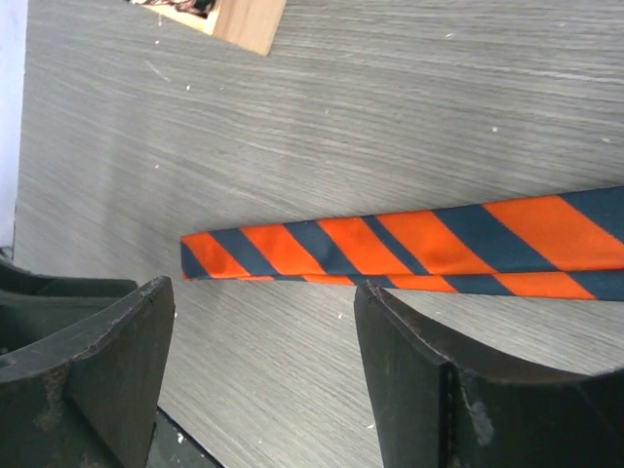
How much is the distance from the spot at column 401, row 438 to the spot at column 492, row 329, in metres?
Close to 0.143 m.
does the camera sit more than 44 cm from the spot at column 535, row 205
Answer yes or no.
no
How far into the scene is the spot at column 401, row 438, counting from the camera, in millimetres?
Maybe 100 mm.
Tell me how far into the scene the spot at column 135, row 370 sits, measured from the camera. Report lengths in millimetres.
It's roughly 101 mm from the lens.
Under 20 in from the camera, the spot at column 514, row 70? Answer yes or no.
yes
